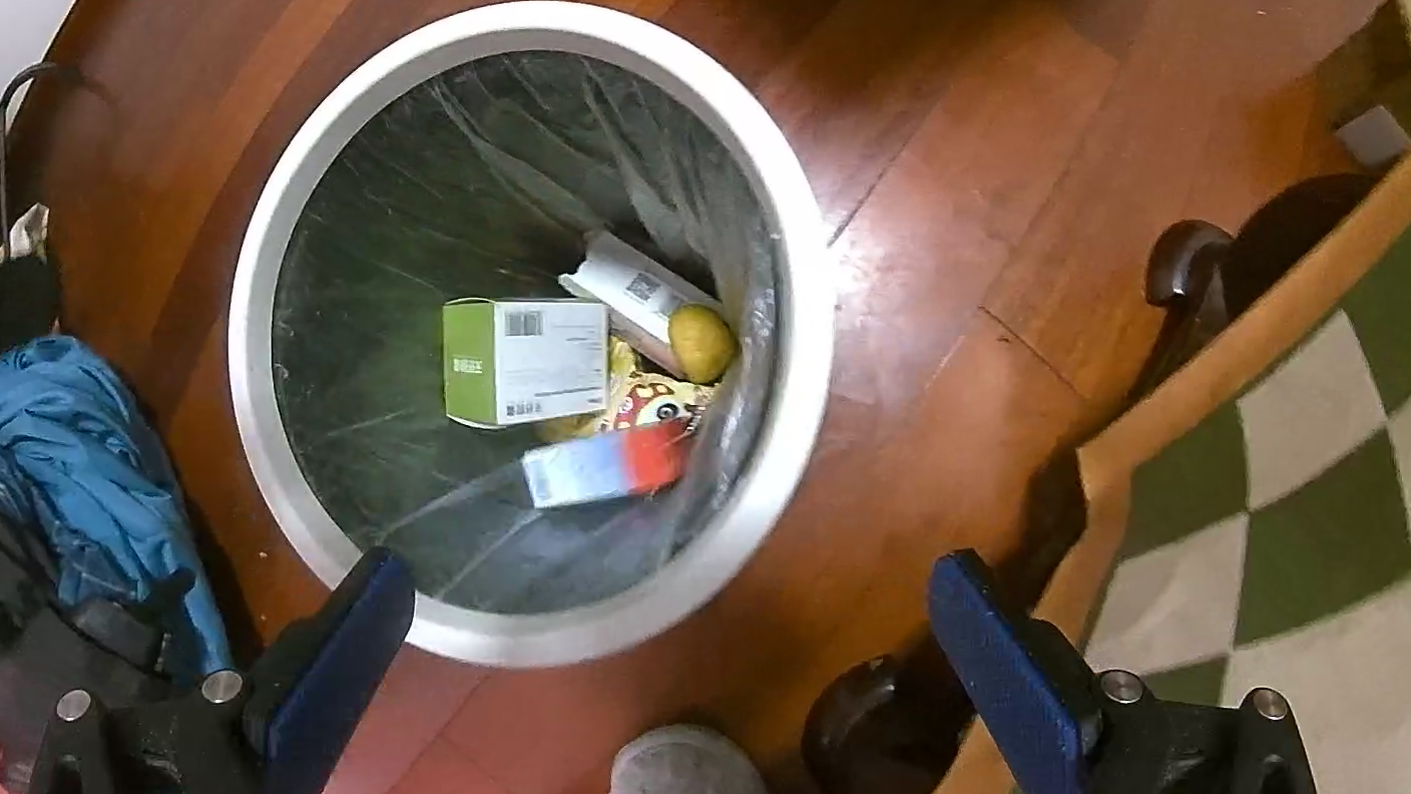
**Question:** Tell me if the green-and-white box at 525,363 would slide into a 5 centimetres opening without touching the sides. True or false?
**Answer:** False

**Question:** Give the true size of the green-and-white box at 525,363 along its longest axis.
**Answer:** About 10.0 centimetres

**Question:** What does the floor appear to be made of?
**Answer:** Polished reddish-brown wood

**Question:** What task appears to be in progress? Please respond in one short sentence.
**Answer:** Items appear to be being dropped into a lined waste bin with a gripper.

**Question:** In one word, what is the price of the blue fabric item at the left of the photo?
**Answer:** Unknown

